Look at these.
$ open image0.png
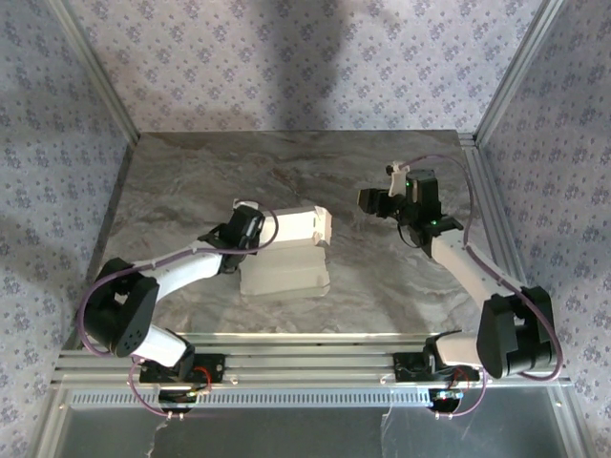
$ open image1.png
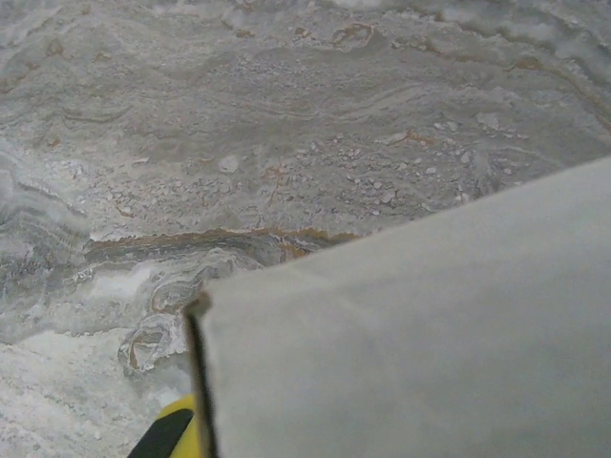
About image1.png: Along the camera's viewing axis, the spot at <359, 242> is 16.7 centimeters out.
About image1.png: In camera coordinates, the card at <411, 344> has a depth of 14.0 centimeters.
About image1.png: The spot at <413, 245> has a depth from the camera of 16.0 centimeters.
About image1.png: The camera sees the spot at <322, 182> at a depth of 17.9 centimeters.
